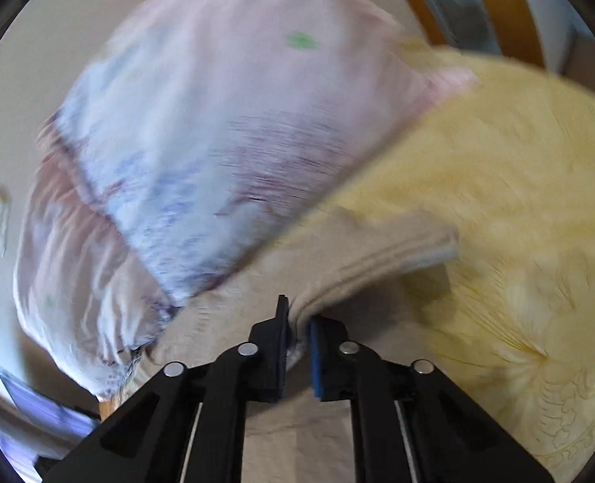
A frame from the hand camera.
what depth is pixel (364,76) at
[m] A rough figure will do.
0.17
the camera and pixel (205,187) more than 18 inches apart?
no
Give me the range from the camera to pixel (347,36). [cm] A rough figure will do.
16
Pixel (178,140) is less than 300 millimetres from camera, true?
yes
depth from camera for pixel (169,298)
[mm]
273
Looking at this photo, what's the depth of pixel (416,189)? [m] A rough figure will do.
0.18
